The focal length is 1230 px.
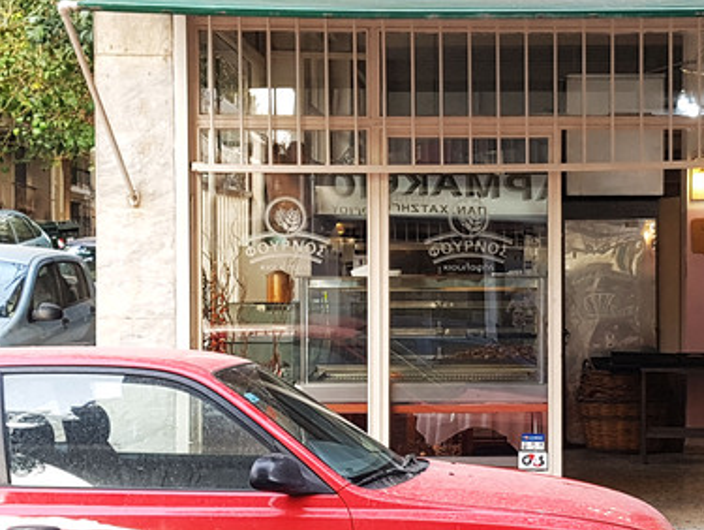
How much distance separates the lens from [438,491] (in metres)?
4.75

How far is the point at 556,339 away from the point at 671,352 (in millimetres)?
3892

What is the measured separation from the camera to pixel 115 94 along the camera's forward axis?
829 cm

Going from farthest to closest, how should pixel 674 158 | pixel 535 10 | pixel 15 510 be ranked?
pixel 674 158 → pixel 535 10 → pixel 15 510

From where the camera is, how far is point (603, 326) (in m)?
12.3

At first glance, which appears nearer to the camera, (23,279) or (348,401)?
(348,401)

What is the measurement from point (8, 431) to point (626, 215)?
27.8ft

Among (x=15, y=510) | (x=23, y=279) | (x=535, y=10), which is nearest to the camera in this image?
(x=15, y=510)

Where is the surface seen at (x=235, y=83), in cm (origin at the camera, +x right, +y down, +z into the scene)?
(-78, -122, 841)

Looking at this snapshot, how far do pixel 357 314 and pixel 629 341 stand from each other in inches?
185

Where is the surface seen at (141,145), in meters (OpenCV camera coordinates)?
(-1.38, -0.79, 8.27)

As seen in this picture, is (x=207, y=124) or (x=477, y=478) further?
(x=207, y=124)

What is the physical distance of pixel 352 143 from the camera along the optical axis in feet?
27.5

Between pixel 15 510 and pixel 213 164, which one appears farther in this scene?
pixel 213 164

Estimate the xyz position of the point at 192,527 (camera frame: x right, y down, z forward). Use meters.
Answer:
(-0.57, 0.94, 4.47)

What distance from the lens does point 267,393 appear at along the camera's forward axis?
5.07m

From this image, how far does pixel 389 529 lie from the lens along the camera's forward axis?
4.44 metres

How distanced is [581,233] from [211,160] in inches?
201

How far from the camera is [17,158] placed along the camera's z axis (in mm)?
28015

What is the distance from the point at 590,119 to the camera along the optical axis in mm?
8089

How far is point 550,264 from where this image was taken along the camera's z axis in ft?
27.3

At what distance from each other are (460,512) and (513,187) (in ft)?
13.5

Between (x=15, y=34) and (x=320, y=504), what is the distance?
12311 millimetres
